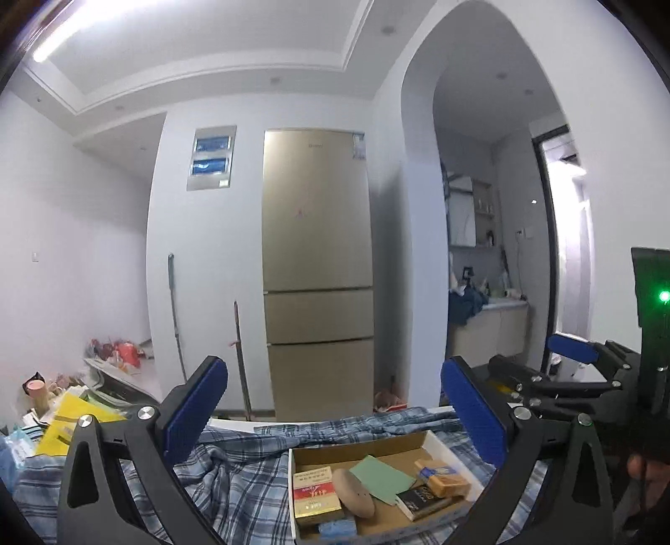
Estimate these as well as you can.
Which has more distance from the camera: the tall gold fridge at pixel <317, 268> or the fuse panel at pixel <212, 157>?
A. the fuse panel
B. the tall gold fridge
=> A
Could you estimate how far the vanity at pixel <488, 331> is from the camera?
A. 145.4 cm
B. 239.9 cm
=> A
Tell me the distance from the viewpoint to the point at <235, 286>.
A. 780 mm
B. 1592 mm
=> B
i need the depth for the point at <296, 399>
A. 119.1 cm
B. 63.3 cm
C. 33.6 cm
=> A
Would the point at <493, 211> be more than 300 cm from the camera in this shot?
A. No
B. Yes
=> A
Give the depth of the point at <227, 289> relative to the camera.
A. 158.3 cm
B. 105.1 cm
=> A
